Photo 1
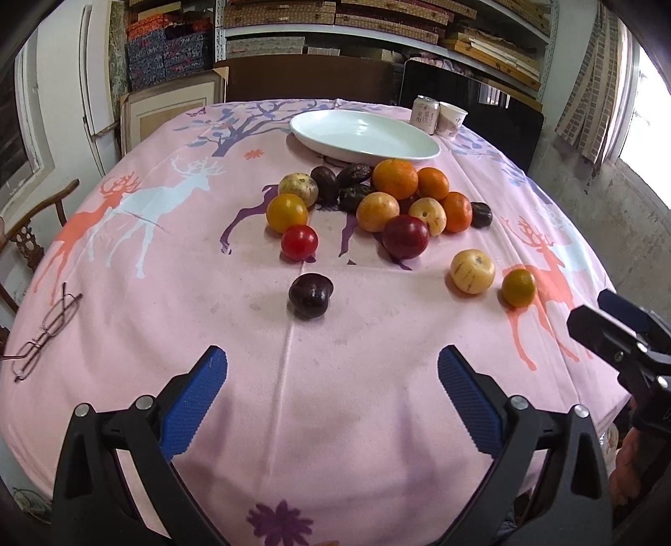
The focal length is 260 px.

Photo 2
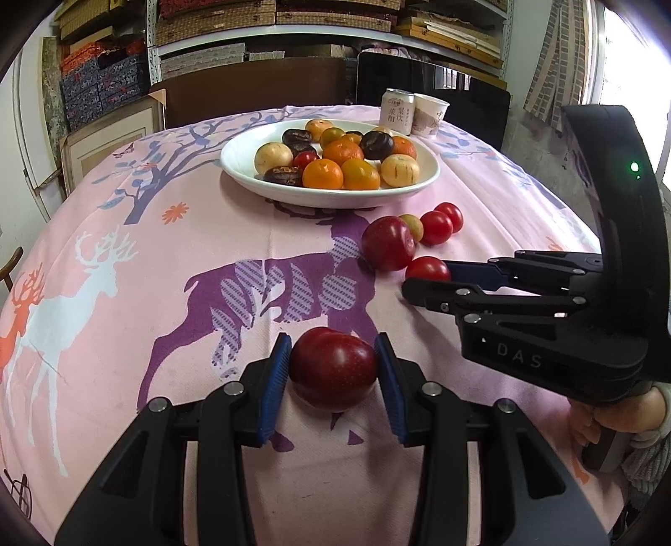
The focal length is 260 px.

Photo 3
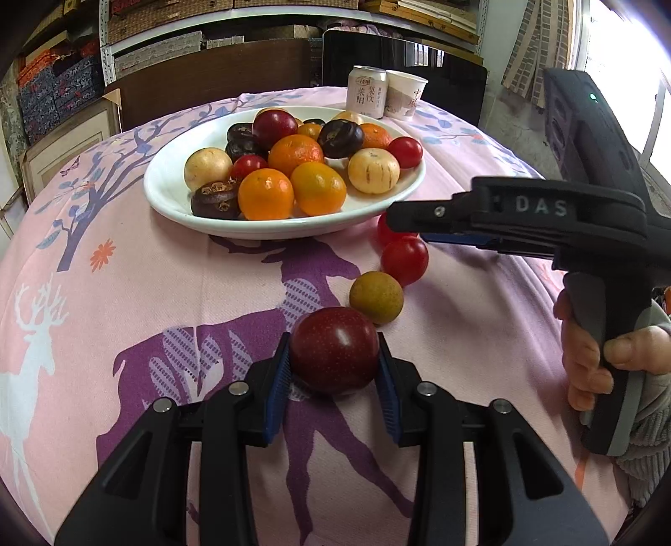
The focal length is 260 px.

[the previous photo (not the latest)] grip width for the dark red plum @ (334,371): 3.8 cm
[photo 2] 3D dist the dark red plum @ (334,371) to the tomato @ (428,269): 9.9 cm
